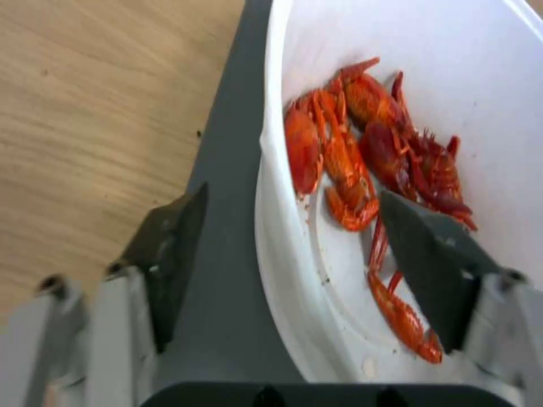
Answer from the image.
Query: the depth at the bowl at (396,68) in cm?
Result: About 20.7 cm
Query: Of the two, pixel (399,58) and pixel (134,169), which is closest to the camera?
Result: Pixel (134,169)
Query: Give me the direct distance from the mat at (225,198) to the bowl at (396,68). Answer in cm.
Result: About 14.7 cm
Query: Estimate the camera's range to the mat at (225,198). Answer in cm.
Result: About 18.3 cm
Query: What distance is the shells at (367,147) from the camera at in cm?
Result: About 19.4 cm
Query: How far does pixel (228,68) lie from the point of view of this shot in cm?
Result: About 21.5 cm
